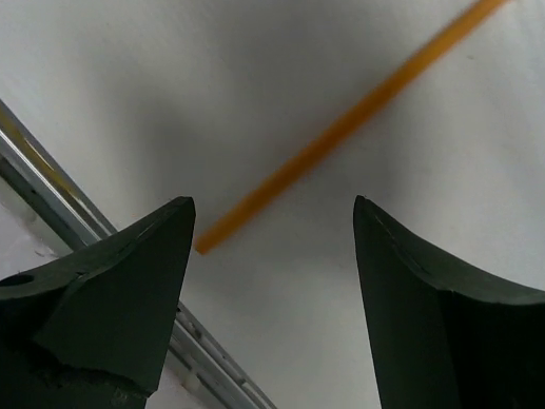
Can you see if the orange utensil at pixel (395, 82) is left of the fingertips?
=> nope
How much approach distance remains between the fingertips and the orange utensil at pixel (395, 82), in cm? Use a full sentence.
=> To be level with the orange utensil at pixel (395, 82), the gripper must still advance 2.1 cm.
